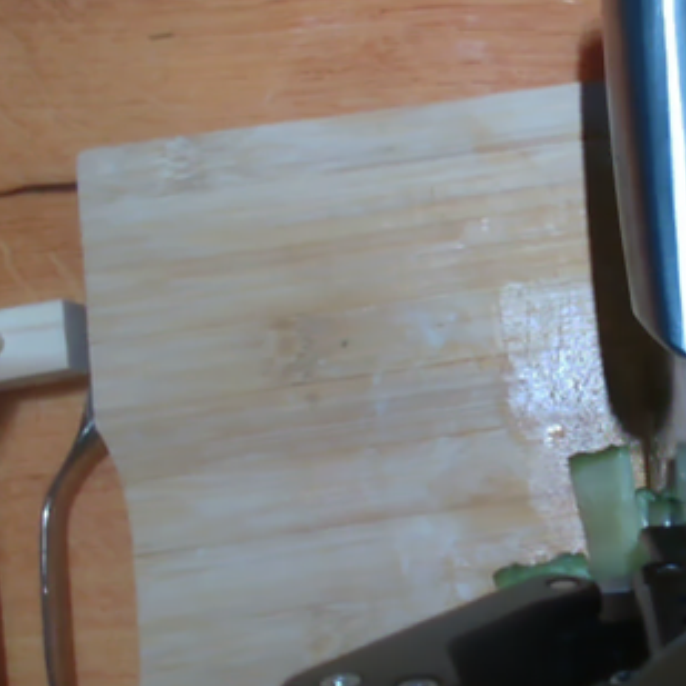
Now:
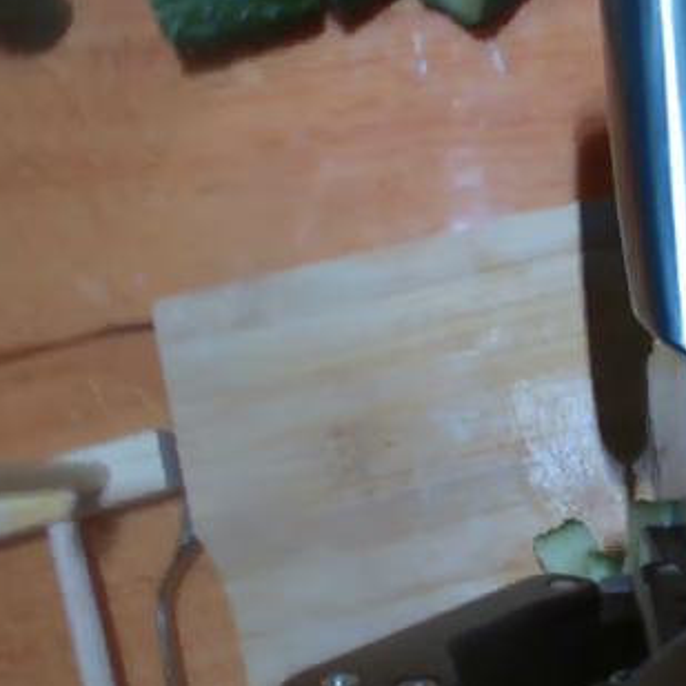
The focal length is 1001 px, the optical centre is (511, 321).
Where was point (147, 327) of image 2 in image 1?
[73, 185]
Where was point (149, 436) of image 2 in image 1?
[54, 305]
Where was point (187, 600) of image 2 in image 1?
[83, 508]
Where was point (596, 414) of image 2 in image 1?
[597, 330]
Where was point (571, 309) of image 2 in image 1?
[580, 203]
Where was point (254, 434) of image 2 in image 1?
[182, 316]
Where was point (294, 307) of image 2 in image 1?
[247, 171]
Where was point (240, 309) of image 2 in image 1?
[183, 167]
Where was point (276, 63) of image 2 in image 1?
out of view
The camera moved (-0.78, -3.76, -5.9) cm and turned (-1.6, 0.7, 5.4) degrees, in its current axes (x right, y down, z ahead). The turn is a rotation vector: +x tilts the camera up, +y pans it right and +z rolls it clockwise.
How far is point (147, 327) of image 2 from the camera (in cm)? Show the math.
Match in image 1: (73, 185)
Lens distortion: small
With the camera's turn undone = (73, 185) rotated by (1.6, -0.7, -5.4) degrees = (44, 198)
Shift in y = 198 - 327 = -129 px
Pixels from centre = 198 - 321 = -123 px
Depth = (focal length * move down - pixels from centre * move ahead) / shift = (1001 * (-3.76) - (-123) * (-5.9)) / (-129) = (-3763.76 - 725.7) / (-129) = -4489.46 / (-129) = 34.8 cm
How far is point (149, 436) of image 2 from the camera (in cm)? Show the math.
Match in image 1: (54, 305)
Lens distortion: small
With the camera's turn undone = (54, 305) rotated by (1.6, -0.7, -5.4) degrees = (38, 321)
Shift in y = 321 - 436 = -115 px
Pixels from centre = 321 - 321 = 0 px
Depth = (focal length * move down - pixels from centre * move ahead) / shift = (1001 * (-3.76) - 0 * (-5.9)) / (-115) = (-3763.76 - 0) / (-115) = -3763.76 / (-115) = 32.7 cm
